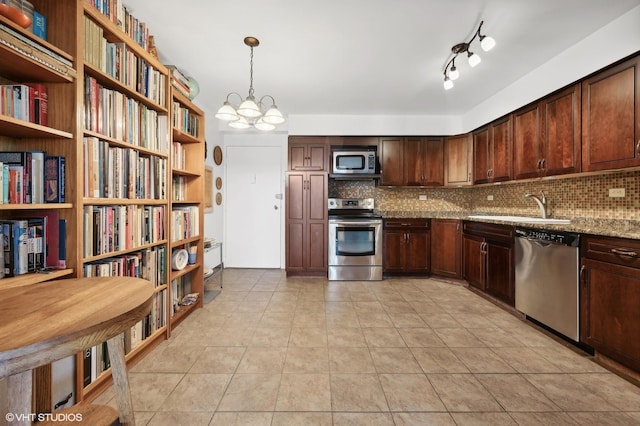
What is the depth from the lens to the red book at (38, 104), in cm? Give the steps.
Edges: (38, 83), (40, 125)
Real span across the view ~ 19.2 cm
Span in pixels = sqrt((40 - 38)**2 + (125 - 83)**2) = 42 px
Focal length ~ 270 px
Distance from the camera = focal length * real span / span in pixels = 270 * 19.2 / 42 = 123.4 cm
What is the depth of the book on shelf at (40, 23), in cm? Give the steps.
Edges: (40, 13), (38, 37)
Real span across the view ~ 11.4 cm
Span in pixels = sqrt((40 - 38)**2 + (37 - 13)**2) = 24 px
Distance from the camera = focal length * real span / span in pixels = 270 * 11.4 / 24 = 128.2 cm
